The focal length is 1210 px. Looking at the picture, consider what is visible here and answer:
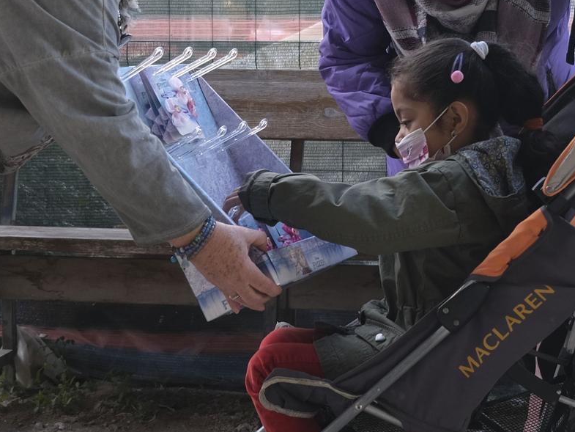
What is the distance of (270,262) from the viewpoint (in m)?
2.27

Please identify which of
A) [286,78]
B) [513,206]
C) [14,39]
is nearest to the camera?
[14,39]

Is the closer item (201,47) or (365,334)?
(365,334)

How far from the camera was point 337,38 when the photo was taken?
2931 millimetres

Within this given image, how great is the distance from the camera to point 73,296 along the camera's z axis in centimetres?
388

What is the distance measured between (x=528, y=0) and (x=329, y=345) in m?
0.90

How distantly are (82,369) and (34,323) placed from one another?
0.79ft

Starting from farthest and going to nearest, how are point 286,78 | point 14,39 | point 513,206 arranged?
point 286,78 → point 513,206 → point 14,39

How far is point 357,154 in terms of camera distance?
4045 mm

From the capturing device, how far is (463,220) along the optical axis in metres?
2.19

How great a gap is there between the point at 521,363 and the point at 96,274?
6.13 feet

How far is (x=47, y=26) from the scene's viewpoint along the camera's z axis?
6.12 feet

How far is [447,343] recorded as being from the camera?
6.96ft

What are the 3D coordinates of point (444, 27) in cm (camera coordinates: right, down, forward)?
(35, -42, 271)

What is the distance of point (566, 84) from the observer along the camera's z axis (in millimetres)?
2407

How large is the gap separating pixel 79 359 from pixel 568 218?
8.12 ft

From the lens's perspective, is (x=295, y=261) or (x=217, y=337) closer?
(x=295, y=261)

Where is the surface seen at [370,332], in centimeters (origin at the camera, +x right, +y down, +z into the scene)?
(16, 23, 235)

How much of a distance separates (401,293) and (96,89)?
79 cm

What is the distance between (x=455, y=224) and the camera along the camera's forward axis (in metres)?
2.18

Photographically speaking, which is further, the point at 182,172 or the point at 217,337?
the point at 217,337

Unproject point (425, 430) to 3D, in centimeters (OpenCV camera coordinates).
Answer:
(24, 38, 215)

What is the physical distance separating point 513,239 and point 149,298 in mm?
1986
